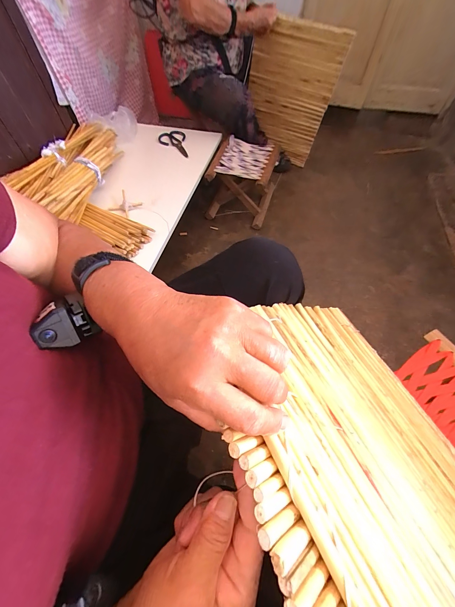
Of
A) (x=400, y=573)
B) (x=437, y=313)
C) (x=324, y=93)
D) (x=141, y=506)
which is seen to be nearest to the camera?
(x=400, y=573)

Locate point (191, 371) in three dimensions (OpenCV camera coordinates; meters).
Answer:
(-0.021, 0.038, 0.143)

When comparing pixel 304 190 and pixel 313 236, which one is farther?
pixel 304 190

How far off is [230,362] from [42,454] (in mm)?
138

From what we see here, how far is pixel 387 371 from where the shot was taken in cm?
42.2

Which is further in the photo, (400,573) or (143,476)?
(143,476)

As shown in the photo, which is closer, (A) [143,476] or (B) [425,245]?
(A) [143,476]

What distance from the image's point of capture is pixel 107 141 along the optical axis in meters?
0.839

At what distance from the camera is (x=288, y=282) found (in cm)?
33.6

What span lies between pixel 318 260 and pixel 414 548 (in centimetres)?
83.7

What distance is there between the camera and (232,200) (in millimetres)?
986

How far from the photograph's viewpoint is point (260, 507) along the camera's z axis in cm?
15.0

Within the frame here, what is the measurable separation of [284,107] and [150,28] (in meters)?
0.765

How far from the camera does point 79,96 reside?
1.040 meters

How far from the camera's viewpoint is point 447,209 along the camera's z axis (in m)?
1.072

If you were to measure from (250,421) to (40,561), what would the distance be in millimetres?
148

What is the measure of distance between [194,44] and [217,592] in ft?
4.546

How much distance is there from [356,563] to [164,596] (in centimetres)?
12.0

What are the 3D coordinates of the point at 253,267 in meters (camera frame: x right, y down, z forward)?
(0.035, -0.048, 0.340)

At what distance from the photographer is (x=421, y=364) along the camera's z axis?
467mm

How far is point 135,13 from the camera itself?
109.8cm

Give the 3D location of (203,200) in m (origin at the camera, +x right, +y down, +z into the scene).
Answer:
(-0.106, -0.445, 1.090)

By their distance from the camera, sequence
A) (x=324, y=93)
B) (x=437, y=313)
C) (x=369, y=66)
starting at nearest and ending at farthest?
(x=437, y=313) → (x=324, y=93) → (x=369, y=66)
